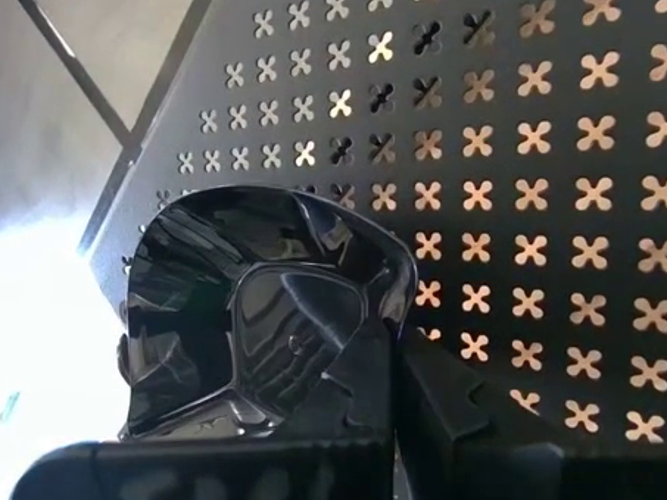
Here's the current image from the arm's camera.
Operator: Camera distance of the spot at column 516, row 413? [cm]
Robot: about 6.4 centimeters
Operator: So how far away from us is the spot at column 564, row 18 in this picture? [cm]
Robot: about 8.8 centimeters
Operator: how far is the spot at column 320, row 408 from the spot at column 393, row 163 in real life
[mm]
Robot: about 64 millimeters
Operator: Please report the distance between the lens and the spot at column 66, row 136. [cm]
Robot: about 200.0 centimeters
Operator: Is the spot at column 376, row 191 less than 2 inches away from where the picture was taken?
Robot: no
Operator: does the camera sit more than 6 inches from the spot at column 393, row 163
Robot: no
